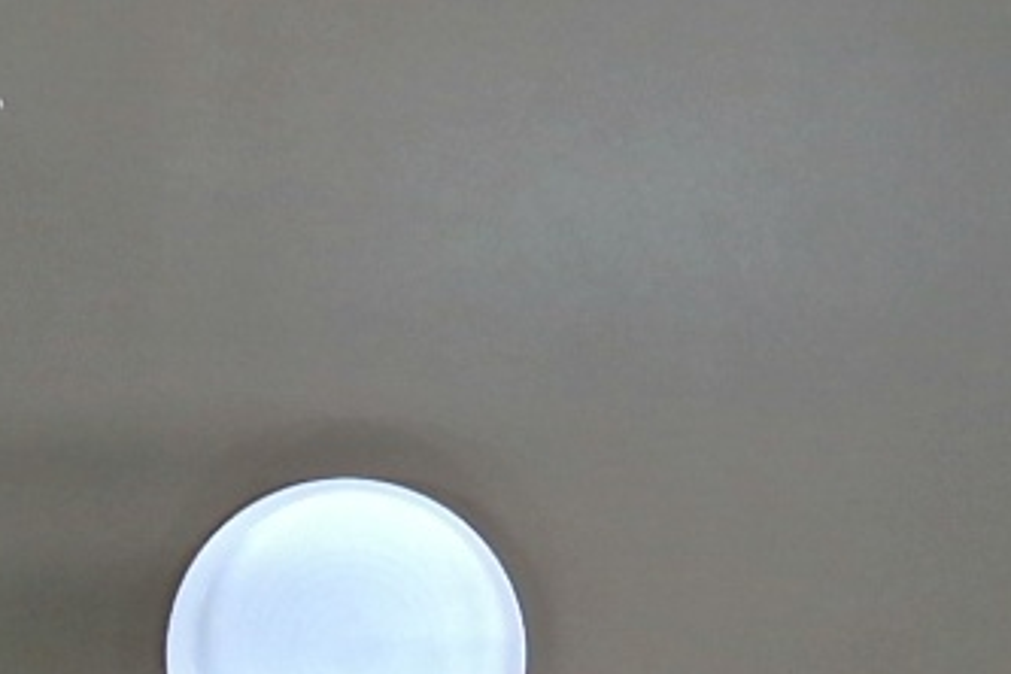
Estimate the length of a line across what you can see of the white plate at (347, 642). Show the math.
Real size ≈ 18.6 cm
Edges: (165, 655), (526, 655)
Size in pixels = 526 - 165 = 361 px
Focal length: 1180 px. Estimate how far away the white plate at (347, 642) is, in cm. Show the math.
Distance = focal length · real size / size in pixels = 1180 · 18.6 / 361 = 60.8 cm
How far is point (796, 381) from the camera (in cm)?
62.3
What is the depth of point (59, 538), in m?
0.616
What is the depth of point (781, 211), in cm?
61.9
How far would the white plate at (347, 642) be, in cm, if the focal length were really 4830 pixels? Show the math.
Distance = focal length · real size / size in pixels = 4830 · 18.6 / 361 = 248.9 cm
